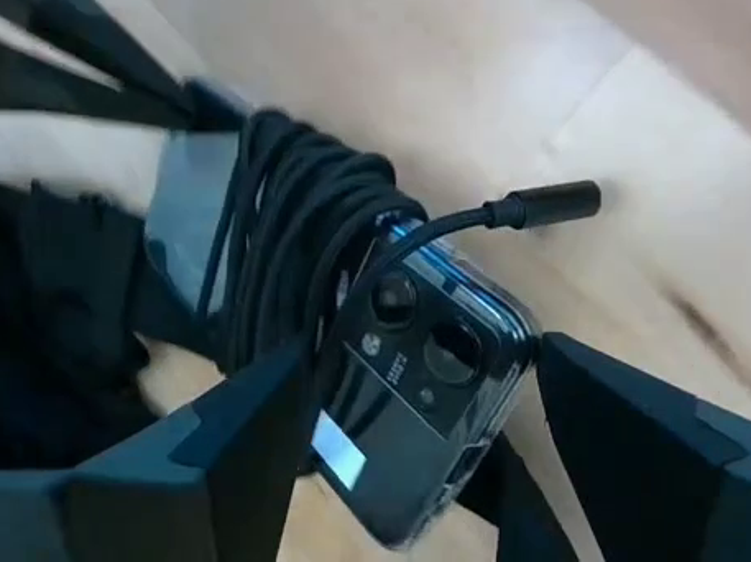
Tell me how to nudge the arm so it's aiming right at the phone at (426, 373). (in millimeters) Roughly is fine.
left by 0mm, down by 6mm
